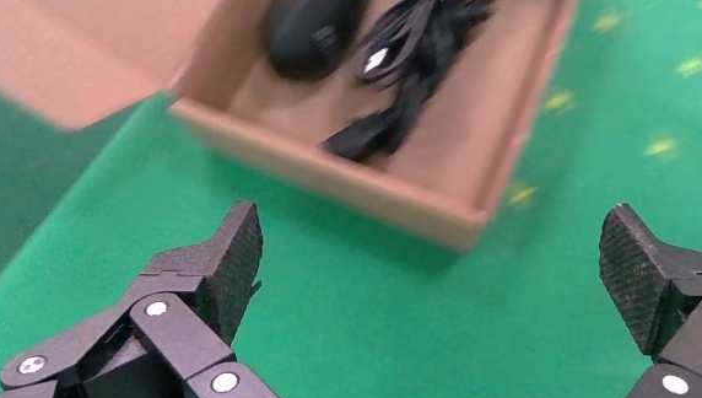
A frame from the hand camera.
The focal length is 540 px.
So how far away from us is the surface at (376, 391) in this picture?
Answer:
roughly 28.1 cm
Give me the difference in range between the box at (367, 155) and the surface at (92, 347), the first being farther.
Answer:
roughly 21.0 cm
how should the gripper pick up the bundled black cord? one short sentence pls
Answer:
Grip it around the middle of the bundle and lift slowly so no loose loops snag.
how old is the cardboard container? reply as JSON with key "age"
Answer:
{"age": "can't tell from the photo"}
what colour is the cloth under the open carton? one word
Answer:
Green
